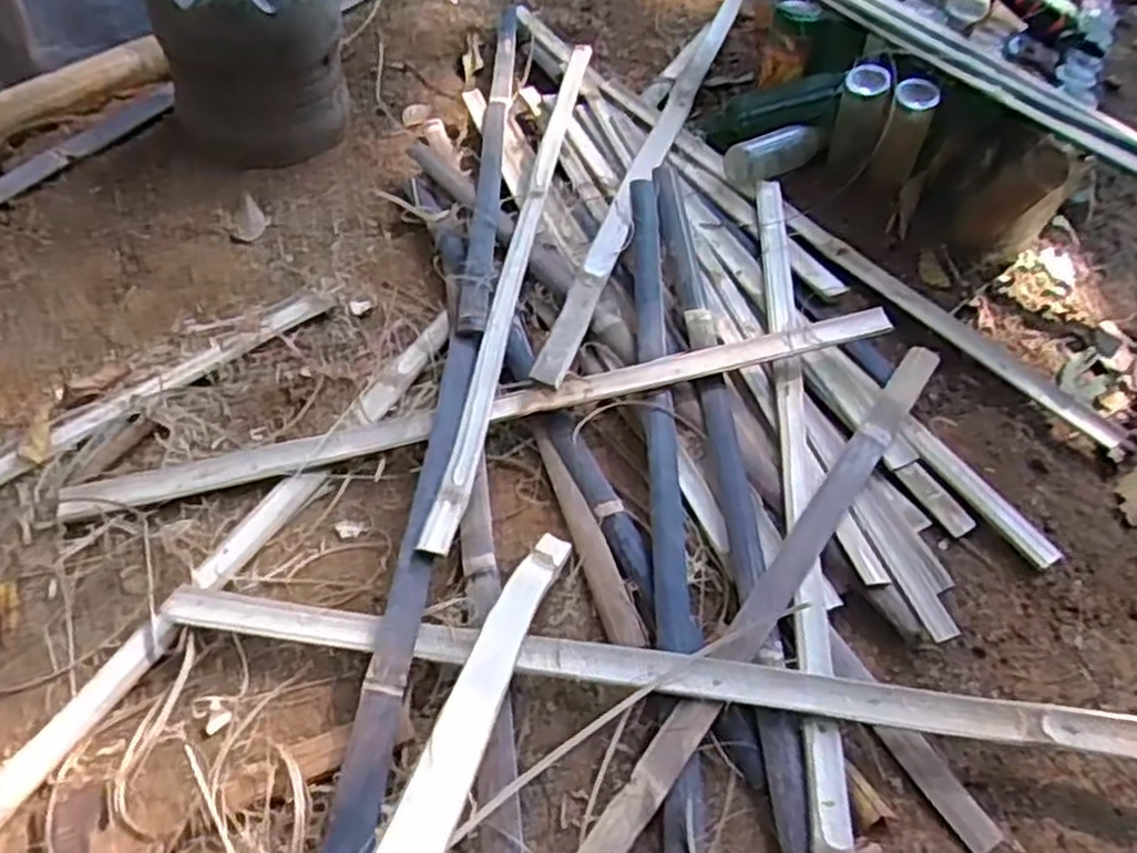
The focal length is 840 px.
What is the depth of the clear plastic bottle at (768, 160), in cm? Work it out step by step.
Opposite edges: (724, 171), (826, 135)
True size ≈ 15.8 cm
Apparent size = sqrt((826 - 724)^2 + (171 - 135)^2) = 108 px
Distance from the camera = focal length * true size / apparent size = 840 * 15.8 / 108 = 122.9 cm
